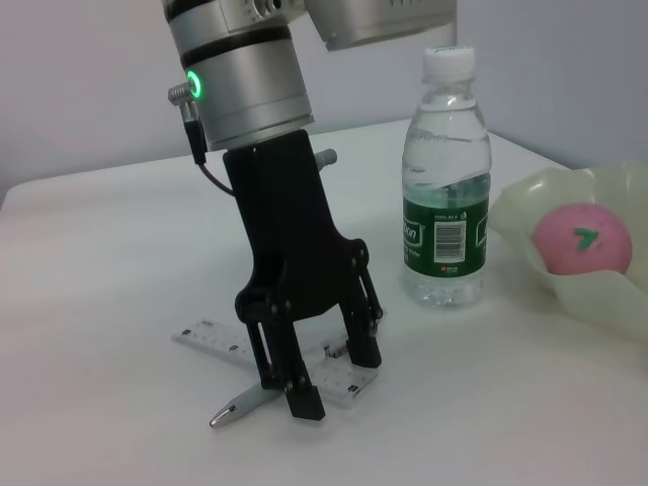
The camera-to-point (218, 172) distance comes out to 28.9 inches.
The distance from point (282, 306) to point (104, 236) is 13.9 inches.
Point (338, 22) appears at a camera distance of 10.8 inches.
